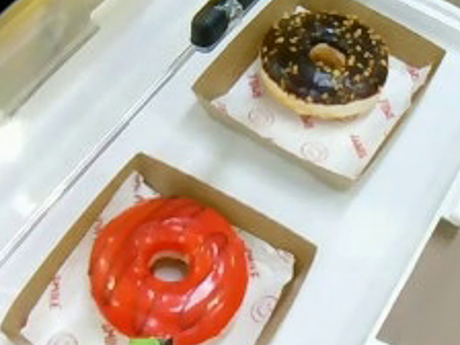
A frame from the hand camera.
The picture puts the chocolate donut at (x=323, y=62) at a depth of 52.4 centimeters.
The span of the chocolate donut at (x=323, y=62) from edge to edge is 9.0 centimeters.
The red-glazed donut at (x=192, y=309) sits 39.3 centimeters from the camera.
